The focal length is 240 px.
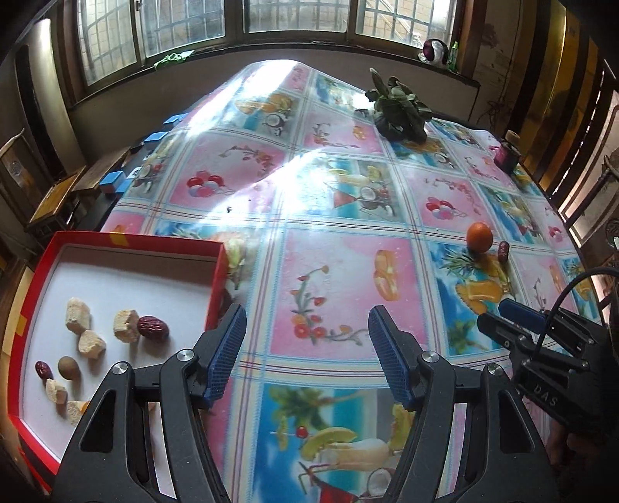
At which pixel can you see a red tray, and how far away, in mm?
(128,243), 193 mm

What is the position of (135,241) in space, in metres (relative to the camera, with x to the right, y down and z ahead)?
(-0.168, -0.011, 0.191)

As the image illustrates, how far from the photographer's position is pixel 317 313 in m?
0.188

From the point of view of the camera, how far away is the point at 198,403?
6.2 cm

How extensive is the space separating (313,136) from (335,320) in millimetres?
296

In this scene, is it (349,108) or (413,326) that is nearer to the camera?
(413,326)

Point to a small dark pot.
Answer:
(506, 154)

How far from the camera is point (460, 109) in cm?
101.5

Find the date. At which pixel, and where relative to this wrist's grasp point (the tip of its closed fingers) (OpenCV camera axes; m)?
[503,251], offset (0.242, -0.037, 0.088)

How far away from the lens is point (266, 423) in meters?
0.134

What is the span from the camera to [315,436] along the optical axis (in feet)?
0.426

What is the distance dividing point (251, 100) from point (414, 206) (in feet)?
1.030

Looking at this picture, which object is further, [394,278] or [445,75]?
[445,75]

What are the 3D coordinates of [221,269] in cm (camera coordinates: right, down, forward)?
(-6.9, 1.3, 18.5)

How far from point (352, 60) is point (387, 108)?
34.68 inches

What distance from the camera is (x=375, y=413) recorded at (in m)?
0.139

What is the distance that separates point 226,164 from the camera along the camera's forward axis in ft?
0.933

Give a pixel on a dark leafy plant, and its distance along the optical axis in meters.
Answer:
[399, 112], 0.360 meters

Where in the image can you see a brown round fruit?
(68, 367)

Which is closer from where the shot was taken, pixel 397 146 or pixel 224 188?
pixel 224 188

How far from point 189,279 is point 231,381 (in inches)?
3.79

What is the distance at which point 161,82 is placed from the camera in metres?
0.903

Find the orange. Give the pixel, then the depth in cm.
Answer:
(480, 236), 21.3 cm
